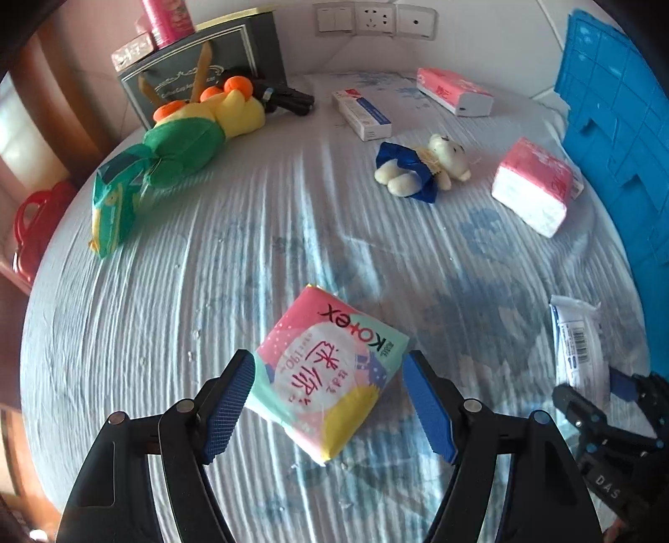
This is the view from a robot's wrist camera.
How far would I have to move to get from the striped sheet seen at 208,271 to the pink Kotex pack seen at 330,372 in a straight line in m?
distance from the striped sheet seen at 208,271 to the pink Kotex pack seen at 330,372 is roughly 0.150 metres
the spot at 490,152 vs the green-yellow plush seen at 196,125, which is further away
Seen from the camera, of the spot at 490,152 and the green-yellow plush seen at 196,125 the further one is the spot at 490,152.
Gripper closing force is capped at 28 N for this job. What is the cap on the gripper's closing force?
28 N
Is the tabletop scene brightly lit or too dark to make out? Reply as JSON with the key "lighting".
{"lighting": "brightly lit"}
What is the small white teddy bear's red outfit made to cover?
The outfit is blue, not red; it covers its body.
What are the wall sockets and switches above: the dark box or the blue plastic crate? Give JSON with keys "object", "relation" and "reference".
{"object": "wall sockets and switches", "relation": "above and to the right of", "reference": "dark box"}
